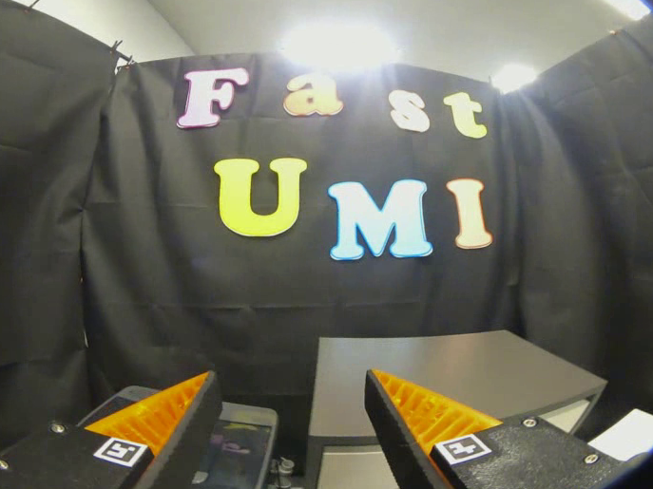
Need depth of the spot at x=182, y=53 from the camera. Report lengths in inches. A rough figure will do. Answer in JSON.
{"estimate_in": 72}
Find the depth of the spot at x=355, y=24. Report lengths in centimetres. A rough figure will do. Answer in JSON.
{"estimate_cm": 187}
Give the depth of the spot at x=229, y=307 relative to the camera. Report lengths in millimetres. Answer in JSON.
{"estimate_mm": 990}
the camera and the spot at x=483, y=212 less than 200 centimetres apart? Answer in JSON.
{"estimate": true}
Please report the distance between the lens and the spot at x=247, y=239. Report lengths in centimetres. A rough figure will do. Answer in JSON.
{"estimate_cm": 103}
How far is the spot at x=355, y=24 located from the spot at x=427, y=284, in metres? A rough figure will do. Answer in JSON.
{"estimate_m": 2.33}
